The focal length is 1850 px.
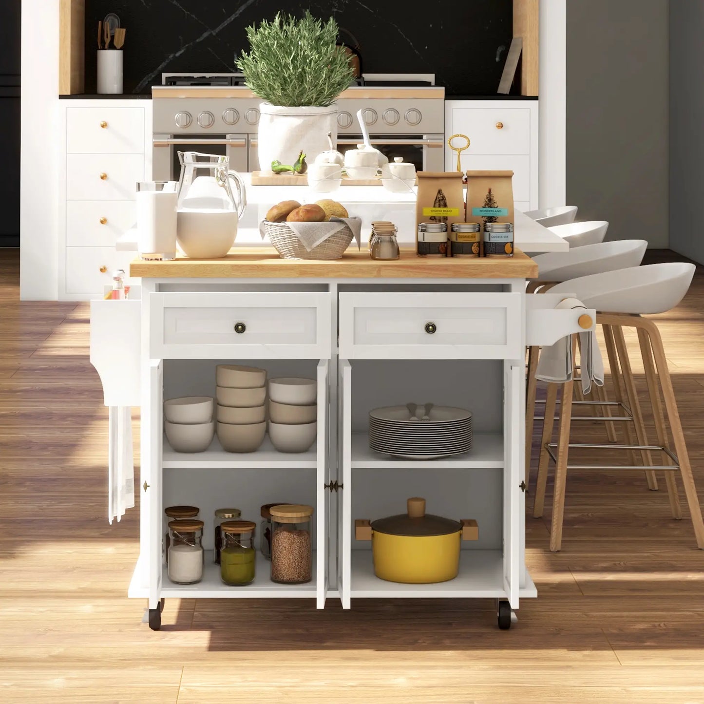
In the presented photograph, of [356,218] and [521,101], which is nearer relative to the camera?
[356,218]

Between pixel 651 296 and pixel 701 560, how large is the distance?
0.75 meters

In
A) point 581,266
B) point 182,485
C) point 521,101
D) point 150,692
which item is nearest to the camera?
point 150,692

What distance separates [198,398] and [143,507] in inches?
11.6

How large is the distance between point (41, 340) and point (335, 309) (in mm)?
5979

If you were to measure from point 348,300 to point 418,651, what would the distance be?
2.61 feet

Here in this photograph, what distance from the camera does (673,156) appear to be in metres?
16.3

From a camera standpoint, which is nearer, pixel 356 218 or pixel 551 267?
pixel 356 218

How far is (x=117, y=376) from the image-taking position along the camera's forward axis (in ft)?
13.5

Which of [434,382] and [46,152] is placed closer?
[434,382]

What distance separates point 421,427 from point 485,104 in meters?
7.57

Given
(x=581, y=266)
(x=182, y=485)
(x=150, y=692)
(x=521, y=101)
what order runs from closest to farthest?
1. (x=150, y=692)
2. (x=182, y=485)
3. (x=581, y=266)
4. (x=521, y=101)

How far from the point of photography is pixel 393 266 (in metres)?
3.95

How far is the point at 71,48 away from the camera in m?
11.4

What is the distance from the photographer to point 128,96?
11423mm

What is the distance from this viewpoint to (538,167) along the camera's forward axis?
38.1ft

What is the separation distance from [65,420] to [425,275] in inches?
142

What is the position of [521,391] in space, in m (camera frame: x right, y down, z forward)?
(0.37, 0.09, 4.00)

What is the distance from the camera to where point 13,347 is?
9.51m

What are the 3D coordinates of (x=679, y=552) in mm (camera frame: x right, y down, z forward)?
(907, 554, 5109)

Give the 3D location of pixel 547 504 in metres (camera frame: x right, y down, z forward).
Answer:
(0.62, 0.49, 5.86)

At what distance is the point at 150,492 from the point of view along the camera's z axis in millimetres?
3947

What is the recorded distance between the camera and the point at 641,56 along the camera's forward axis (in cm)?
1629
